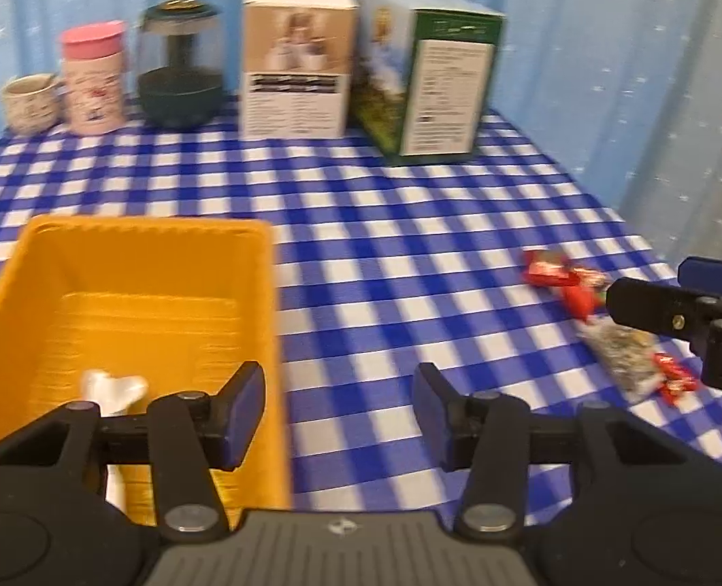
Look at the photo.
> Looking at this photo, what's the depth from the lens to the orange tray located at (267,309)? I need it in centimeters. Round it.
34 cm.
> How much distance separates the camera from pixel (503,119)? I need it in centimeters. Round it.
79 cm.
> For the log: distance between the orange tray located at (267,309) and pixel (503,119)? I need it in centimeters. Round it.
62 cm.
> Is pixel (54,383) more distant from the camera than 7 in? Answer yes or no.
Yes.
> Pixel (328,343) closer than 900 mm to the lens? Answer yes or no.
Yes.
